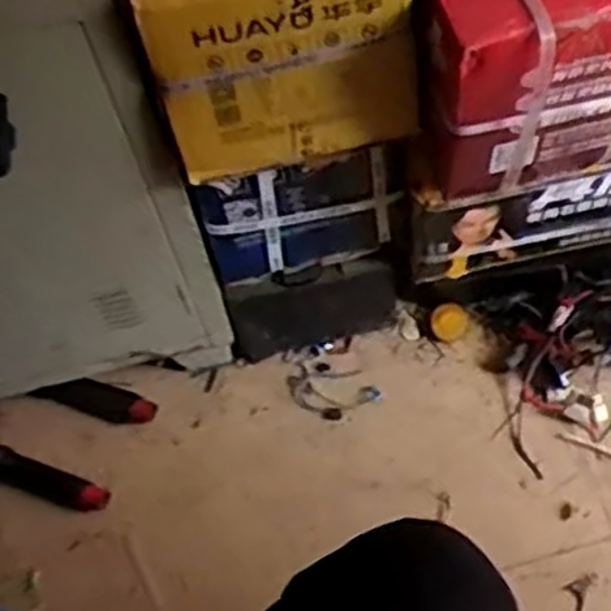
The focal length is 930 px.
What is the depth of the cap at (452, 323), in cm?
103.7
